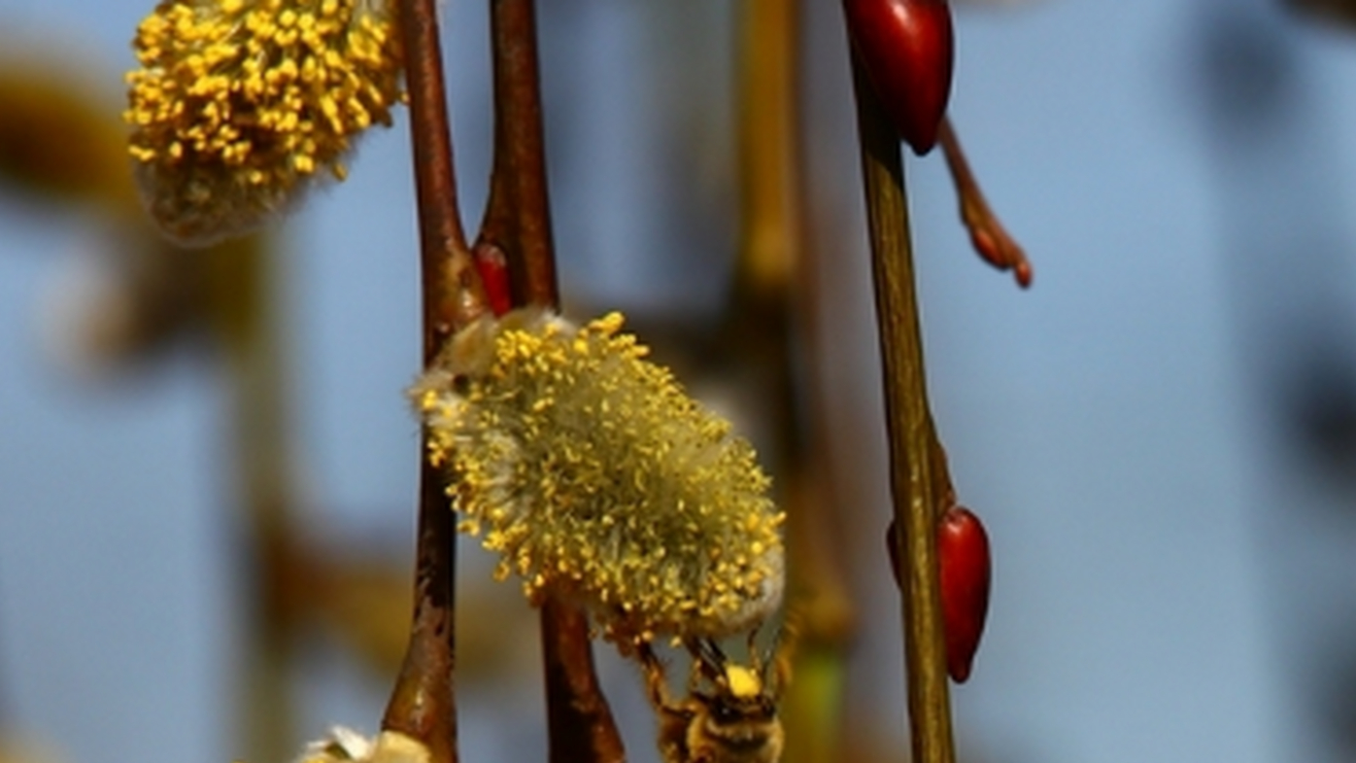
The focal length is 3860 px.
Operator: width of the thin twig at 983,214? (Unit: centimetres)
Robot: 0.2 centimeters
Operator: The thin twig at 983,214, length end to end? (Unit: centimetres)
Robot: 1.0 centimeters
